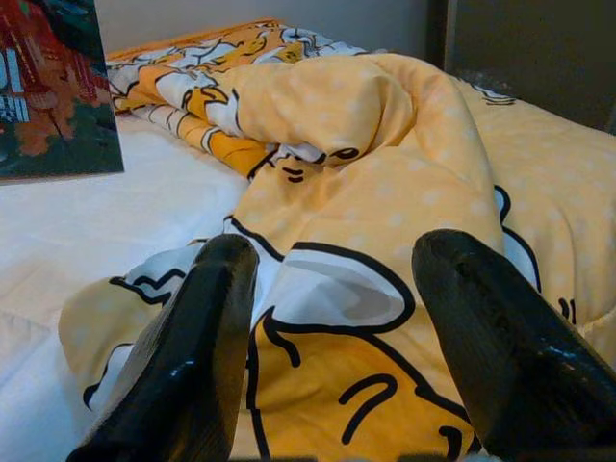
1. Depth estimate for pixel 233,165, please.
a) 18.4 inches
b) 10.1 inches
a)
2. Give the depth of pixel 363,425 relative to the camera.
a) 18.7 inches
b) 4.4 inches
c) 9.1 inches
c)
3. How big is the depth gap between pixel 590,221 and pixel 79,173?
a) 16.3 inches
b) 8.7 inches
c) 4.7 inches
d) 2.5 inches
d)
